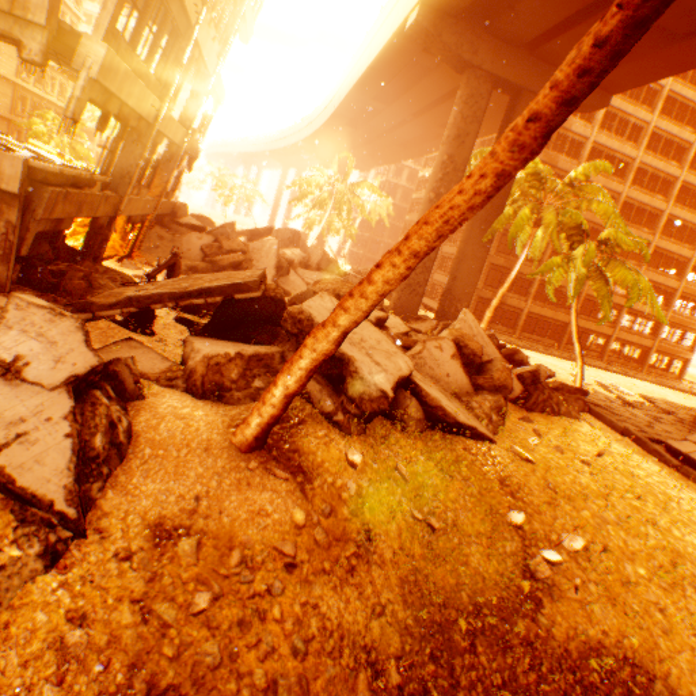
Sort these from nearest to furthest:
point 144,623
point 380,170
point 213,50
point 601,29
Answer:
point 601,29, point 144,623, point 213,50, point 380,170

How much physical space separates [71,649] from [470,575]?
5.36 m

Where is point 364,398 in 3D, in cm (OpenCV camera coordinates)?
(30, 89, 804)

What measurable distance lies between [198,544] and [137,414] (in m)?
2.24

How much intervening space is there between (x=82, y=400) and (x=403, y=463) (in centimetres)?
515

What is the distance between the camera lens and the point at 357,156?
198ft

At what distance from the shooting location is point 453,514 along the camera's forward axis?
7.68 metres

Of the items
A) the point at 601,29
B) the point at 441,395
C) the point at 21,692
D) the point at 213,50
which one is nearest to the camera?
the point at 601,29

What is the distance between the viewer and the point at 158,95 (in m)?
12.2

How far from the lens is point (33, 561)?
4.56 m

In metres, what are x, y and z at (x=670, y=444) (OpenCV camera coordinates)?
(12.73, 3.73, 17.40)

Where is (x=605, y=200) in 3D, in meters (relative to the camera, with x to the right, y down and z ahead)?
(13.25, -7.66, 21.81)

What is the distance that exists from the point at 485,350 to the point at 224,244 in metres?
12.8

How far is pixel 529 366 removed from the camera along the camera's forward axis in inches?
628

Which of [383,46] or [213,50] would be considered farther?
[383,46]

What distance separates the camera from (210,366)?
26.2ft

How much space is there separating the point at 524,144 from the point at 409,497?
5.89m

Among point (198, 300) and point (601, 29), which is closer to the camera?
point (601, 29)

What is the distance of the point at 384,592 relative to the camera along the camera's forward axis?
6.36 meters

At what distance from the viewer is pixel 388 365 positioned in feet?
29.7

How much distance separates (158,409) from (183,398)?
22.6 inches

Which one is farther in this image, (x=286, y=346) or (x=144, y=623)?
(x=286, y=346)

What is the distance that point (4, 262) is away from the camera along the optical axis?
850 centimetres
